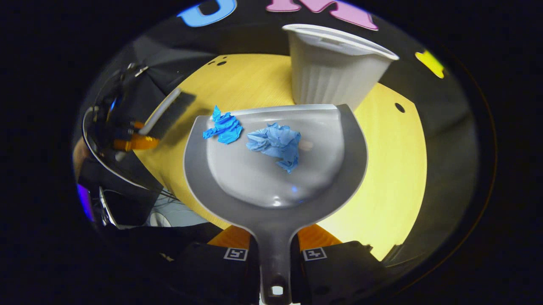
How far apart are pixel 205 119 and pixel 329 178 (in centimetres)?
17.1

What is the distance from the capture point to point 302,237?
0.085 metres

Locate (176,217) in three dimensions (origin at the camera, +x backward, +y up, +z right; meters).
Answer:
(-0.854, -0.620, -0.851)

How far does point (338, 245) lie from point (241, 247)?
0.064 meters

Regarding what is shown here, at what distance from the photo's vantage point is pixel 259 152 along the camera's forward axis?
0.498 feet

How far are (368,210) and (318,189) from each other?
17.3 centimetres

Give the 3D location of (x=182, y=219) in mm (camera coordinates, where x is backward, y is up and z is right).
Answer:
(-849, -617, -773)

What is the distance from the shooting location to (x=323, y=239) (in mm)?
77

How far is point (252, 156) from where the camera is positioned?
15.2 centimetres

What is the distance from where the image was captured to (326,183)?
0.130 metres

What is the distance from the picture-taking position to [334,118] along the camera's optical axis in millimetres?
148

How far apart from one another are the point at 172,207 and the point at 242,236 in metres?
1.276

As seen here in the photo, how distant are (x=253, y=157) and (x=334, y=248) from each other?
0.126 metres

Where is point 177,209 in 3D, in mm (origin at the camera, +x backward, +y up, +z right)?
(-883, -534, -830)

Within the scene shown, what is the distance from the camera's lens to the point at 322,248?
6.2 cm

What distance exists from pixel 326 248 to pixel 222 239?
0.075 meters

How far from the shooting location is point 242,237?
0.278 feet

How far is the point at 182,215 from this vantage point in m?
0.860
